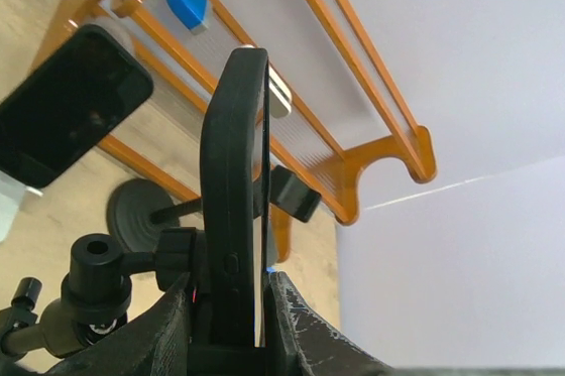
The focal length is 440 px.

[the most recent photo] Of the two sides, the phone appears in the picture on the left.
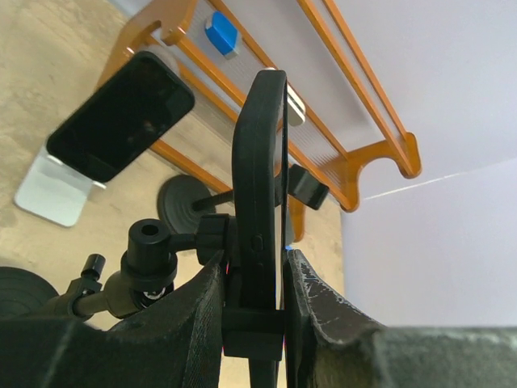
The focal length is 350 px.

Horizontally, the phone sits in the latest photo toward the left.
